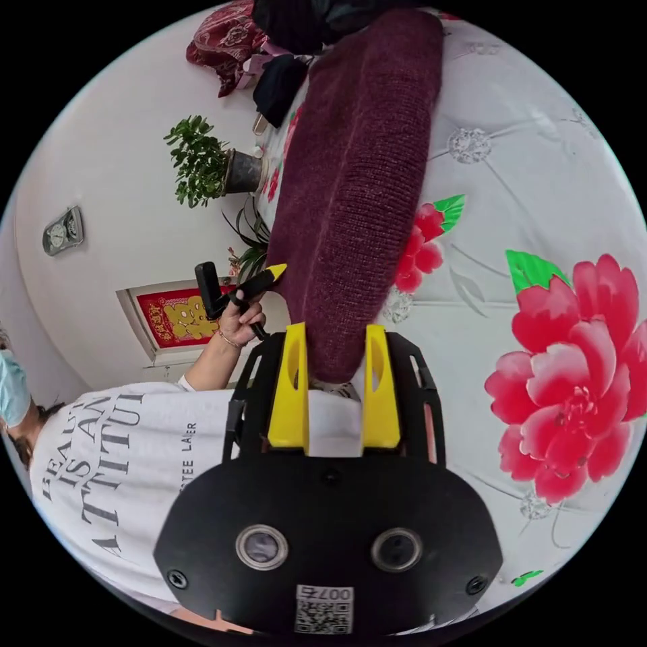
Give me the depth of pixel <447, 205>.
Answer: approx. 8.8 centimetres
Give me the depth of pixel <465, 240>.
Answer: approx. 8.4 centimetres
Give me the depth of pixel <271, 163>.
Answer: approx. 53.5 centimetres
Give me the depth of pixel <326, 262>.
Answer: approx. 11.4 centimetres
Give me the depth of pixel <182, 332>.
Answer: approx. 153.6 centimetres
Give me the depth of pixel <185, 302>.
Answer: approx. 136.9 centimetres
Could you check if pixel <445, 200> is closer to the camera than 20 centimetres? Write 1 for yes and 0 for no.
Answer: 1
